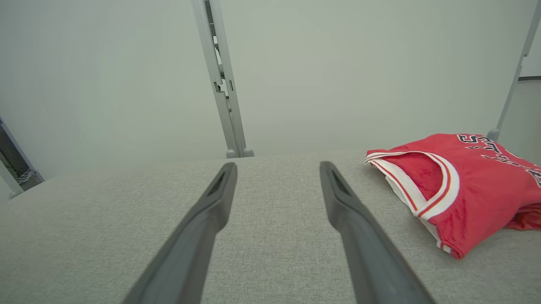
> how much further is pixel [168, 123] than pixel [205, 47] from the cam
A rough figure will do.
5 inches
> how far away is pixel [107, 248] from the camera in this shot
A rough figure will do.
11 inches
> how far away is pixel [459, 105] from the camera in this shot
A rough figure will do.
28 inches
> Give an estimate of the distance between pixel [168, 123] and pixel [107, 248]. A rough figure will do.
24 inches
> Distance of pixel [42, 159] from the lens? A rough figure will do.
36 inches
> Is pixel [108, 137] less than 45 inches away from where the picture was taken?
yes
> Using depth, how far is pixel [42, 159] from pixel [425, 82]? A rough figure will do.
64 inches
